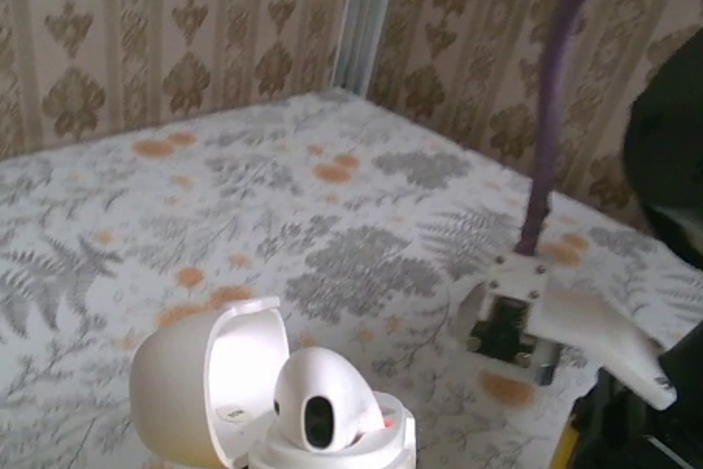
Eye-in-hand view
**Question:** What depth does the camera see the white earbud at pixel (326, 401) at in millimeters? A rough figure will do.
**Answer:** 71 millimetres.

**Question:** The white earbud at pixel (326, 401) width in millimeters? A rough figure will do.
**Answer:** 12 millimetres.

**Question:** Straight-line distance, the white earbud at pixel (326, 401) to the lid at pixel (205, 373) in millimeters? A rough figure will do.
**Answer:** 15 millimetres.

